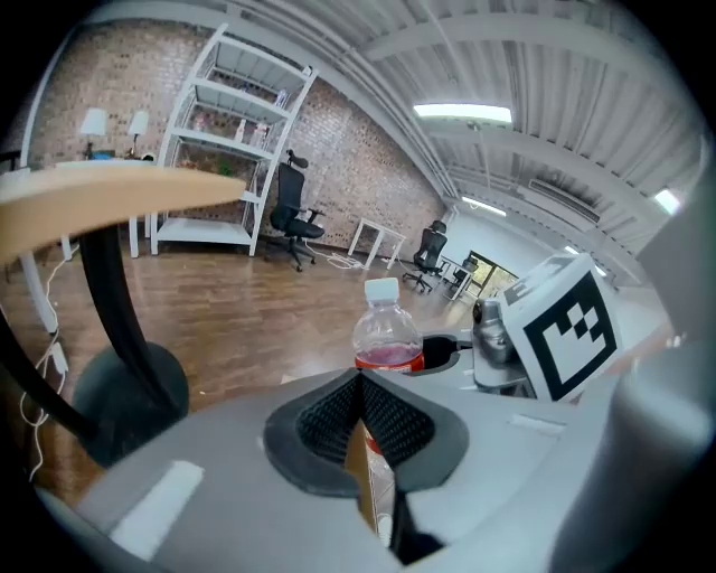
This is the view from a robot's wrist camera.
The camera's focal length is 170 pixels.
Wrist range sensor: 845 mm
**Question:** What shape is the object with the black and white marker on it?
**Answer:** A cube

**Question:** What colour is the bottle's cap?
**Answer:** The bottle's cap is white.

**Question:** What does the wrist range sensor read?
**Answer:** 845 mm

**Question:** What depth does the camera see pixel (337, 184) at?
**Answer:** Roughly 2.4 m.

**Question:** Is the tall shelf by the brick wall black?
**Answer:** No, it's white.

**Question:** What's the as-the-crow-flies distance from the bottle seen at (385, 336) to pixel (337, 184)?
**Answer:** Roughly 2.8 m.

